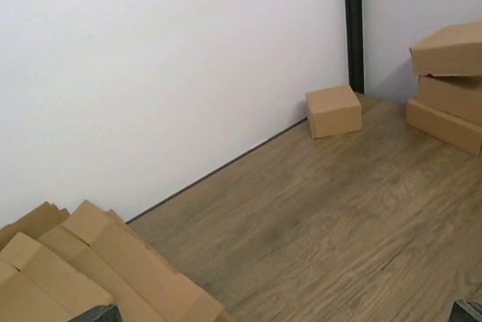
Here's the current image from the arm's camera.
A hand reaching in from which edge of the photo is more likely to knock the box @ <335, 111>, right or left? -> Right
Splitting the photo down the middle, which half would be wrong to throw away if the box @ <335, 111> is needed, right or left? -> Right
